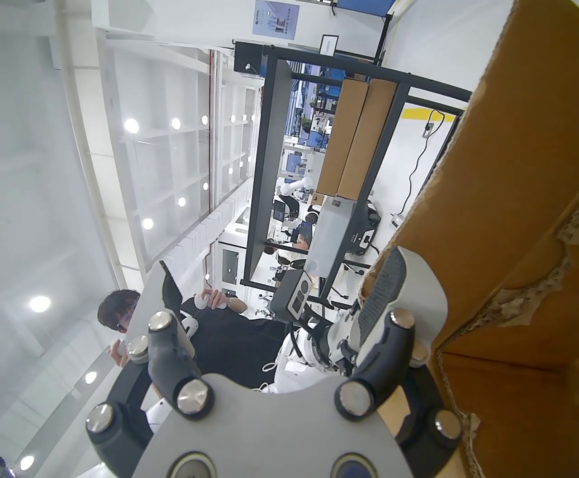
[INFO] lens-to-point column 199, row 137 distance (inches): 187.0
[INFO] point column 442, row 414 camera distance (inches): 2.5
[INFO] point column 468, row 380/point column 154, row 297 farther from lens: point column 468, row 380
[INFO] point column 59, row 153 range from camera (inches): 105.1
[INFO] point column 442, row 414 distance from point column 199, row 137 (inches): 218.2
